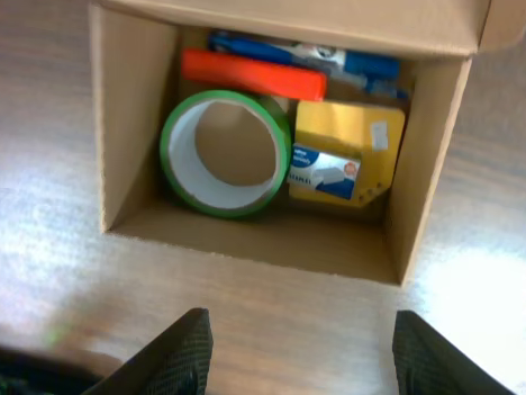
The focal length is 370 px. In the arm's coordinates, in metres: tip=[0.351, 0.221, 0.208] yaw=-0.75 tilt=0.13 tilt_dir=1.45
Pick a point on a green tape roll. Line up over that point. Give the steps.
Green tape roll: at (223, 199)
Going straight down, the gripper lands at: (324, 160)
Gap right in the image ≈ -0.078 m
Gap up in the image ≈ -0.031 m
Image right, in the arm's axes = (cos(yaw), sin(yaw)) = (cos(-0.75), sin(-0.75)) = (0.732, -0.682)
Image up, in the arm's axes = (-sin(yaw), cos(yaw)) = (0.682, 0.732)
Move = gap right * image right + gap up * image up = -0.078 * (0.732, -0.682) + (-0.031) * (0.682, 0.732) = (-0.078, 0.031) m
Target = tip + move = (0.351, 0.221) + (-0.078, 0.031) = (0.273, 0.252) m
Length of the move = sqrt((-0.078)^2 + 0.031^2) = 0.084 m
Lined up before the move (within 0.02 m)? 0.084 >= 0.02, so no
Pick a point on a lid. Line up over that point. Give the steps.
Lid: at (423, 21)
Going straight down, the gripper lands at: (324, 160)
Gap right in the image ≈ 0.047 m
Gap up in the image ≈ 0.085 m
Image right, in the arm's axes = (cos(yaw), sin(yaw)) = (cos(-0.75), sin(-0.75)) = (0.732, -0.682)
Image up, in the arm's axes = (-sin(yaw), cos(yaw)) = (0.682, 0.732)
Move = gap right * image right + gap up * image up = 0.047 * (0.732, -0.682) + 0.085 * (0.682, 0.732) = (0.092, 0.030) m
Target = tip + move = (0.351, 0.221) + (0.092, 0.030) = (0.443, 0.251) m
Length of the move = sqrt(0.092^2 + 0.030^2) = 0.097 m
Lined up before the move (within 0.02 m)? 0.097 >= 0.02, so no
